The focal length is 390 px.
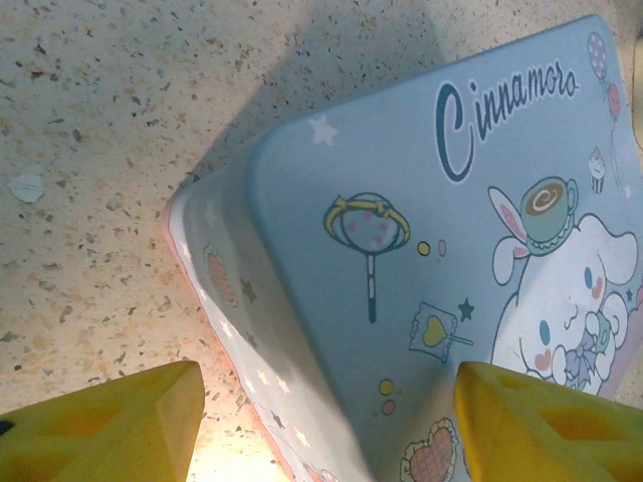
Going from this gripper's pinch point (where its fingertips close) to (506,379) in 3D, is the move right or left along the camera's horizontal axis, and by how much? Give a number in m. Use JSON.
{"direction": "right", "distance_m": 0.037}

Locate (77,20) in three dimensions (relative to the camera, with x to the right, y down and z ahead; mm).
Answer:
(-72, -65, 115)

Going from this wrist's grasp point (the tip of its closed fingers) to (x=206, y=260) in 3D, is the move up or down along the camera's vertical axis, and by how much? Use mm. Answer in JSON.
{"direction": "up", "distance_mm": 29}

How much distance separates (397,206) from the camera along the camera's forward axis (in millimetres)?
85

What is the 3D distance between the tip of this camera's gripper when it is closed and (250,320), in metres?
0.024

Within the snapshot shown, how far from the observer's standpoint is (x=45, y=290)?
0.108 meters

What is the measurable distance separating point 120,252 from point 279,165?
0.250ft

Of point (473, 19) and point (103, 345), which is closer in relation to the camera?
point (103, 345)

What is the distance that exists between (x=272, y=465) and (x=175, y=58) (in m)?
0.149

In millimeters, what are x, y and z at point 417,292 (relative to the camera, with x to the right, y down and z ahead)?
(21, 12, 87)

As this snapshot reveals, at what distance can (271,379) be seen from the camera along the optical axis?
4.04 inches

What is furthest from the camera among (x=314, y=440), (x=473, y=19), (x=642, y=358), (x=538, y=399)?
(x=642, y=358)

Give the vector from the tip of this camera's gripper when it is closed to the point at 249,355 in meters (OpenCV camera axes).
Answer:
(-0.022, -0.001, 0.018)

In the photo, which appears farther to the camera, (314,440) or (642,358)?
(642,358)

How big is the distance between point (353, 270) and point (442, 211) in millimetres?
31

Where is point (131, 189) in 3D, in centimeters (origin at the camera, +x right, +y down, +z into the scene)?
(-5.9, -1.6, 12.1)

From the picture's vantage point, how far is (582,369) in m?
0.125

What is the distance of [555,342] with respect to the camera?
11.6 centimetres

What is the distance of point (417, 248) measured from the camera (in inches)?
3.46

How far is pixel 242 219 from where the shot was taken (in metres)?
0.070

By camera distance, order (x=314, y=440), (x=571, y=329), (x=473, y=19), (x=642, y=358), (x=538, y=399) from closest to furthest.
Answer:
(x=538, y=399)
(x=314, y=440)
(x=571, y=329)
(x=473, y=19)
(x=642, y=358)

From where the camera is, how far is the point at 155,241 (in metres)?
0.125

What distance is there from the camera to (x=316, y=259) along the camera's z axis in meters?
0.072

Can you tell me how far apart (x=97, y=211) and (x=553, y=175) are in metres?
0.141

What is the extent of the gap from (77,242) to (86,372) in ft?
0.124

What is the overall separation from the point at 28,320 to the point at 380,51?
17.5 centimetres

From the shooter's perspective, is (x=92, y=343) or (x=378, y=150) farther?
(x=92, y=343)
